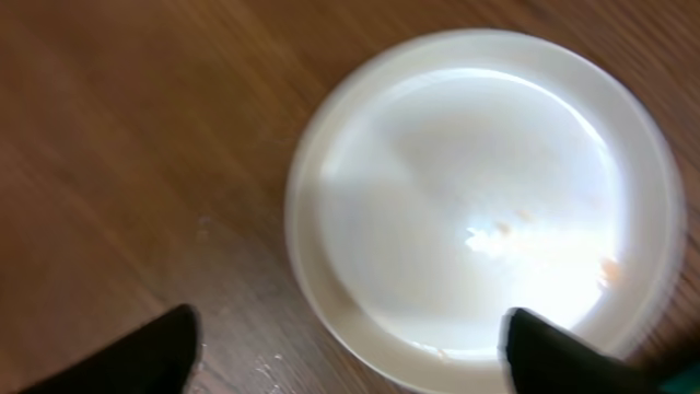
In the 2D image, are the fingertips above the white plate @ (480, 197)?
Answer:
no
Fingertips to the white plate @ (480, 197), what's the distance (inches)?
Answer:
5.4in
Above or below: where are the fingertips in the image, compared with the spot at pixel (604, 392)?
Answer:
above
